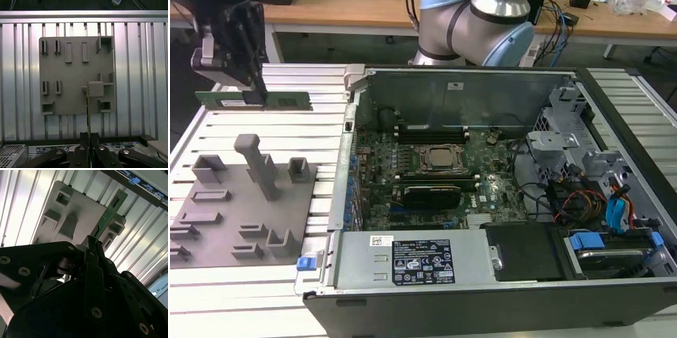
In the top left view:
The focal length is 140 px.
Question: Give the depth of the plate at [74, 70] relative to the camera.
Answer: 15.1in

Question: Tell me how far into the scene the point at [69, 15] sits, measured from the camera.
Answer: 15.7in

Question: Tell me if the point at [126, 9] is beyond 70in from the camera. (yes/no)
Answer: No

